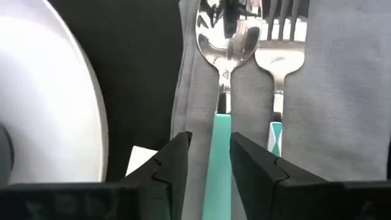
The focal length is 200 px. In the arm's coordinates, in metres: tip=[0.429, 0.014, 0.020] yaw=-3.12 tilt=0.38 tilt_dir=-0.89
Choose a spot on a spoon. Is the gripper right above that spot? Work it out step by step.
Spoon: at (224, 72)
Going straight down, the gripper lands at: (216, 136)
Error right in the picture ~ 0.004 m
Error up in the picture ~ 0.041 m
Picture right, in the arm's axes = (cos(yaw), sin(yaw)) = (cos(-3.12), sin(-3.12)) = (-1.000, -0.022)
Picture up, in the arm's axes = (-sin(yaw), cos(yaw)) = (0.022, -1.000)
Move = error right * picture right + error up * picture up = 0.004 * (-1.000, -0.022) + 0.041 * (0.022, -1.000) = (-0.003, -0.041) m
New position = tip + move = (0.429, 0.014) + (-0.003, -0.041) = (0.426, -0.027) m
Length of the move = sqrt((-0.003)**2 + (-0.041)**2) = 0.041 m
Lined up (within 0.02 m)? 0.041 >= 0.02, so no
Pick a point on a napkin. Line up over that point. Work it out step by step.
Napkin: at (342, 92)
Going straight down, the gripper lands at: (216, 136)
Error right in the picture ~ 0.073 m
Error up in the picture ~ 0.028 m
Picture right, in the arm's axes = (cos(yaw), sin(yaw)) = (cos(-3.12), sin(-3.12)) = (-1.000, -0.022)
Picture up, in the arm's axes = (-sin(yaw), cos(yaw)) = (0.022, -1.000)
Move = error right * picture right + error up * picture up = 0.073 * (-1.000, -0.022) + 0.028 * (0.022, -1.000) = (-0.072, -0.030) m
New position = tip + move = (0.429, 0.014) + (-0.072, -0.030) = (0.357, -0.016) m
Length of the move = sqrt((-0.072)**2 + (-0.030)**2) = 0.078 m
Lined up to begin with (within 0.02 m)? 0.078 >= 0.02, so no
